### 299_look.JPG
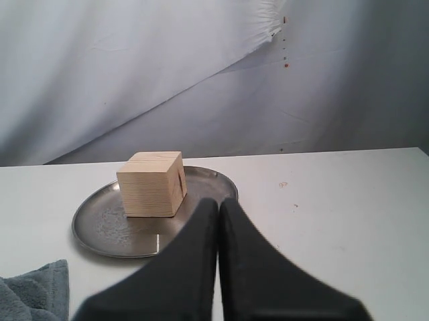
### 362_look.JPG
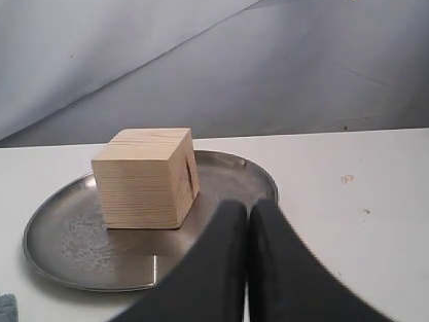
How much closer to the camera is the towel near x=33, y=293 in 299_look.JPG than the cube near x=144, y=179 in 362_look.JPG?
6.4 inches
